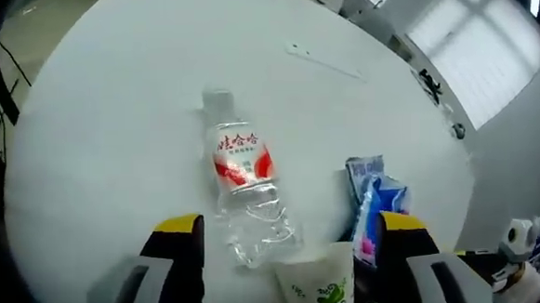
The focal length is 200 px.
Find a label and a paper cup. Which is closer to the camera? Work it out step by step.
Label: at (243, 161), depth ≈ 14.2 cm
Paper cup: at (315, 279), depth ≈ 11.4 cm
Depths: 11.4 < 14.2
Closer: paper cup
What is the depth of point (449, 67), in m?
1.84
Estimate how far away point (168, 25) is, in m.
0.26
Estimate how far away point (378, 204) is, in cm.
22.2
